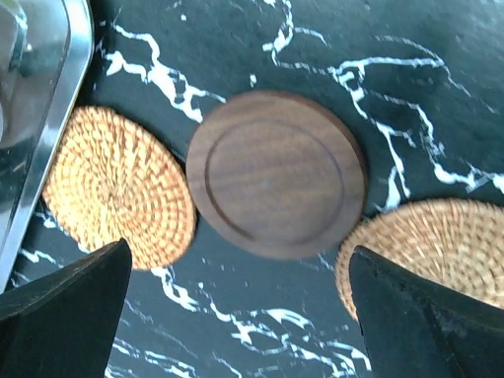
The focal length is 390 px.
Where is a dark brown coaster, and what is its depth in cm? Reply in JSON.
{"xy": [276, 185], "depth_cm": 18.6}
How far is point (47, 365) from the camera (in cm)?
8.8
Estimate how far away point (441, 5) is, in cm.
13.4
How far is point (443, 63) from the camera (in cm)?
14.3
